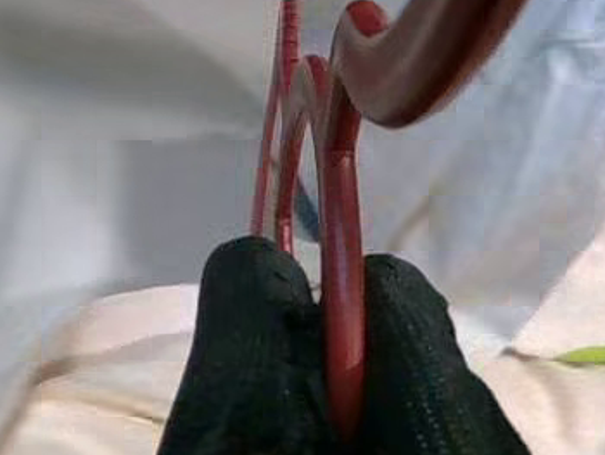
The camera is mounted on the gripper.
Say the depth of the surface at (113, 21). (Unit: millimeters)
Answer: Looks like 410mm.
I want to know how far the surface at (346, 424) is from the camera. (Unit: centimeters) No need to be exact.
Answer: Roughly 7cm.
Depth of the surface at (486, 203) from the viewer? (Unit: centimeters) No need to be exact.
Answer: Roughly 23cm.
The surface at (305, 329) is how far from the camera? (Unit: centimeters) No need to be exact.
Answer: Estimated at 7cm.
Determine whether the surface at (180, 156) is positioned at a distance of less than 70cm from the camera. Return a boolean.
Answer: True
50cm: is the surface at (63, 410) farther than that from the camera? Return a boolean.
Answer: False
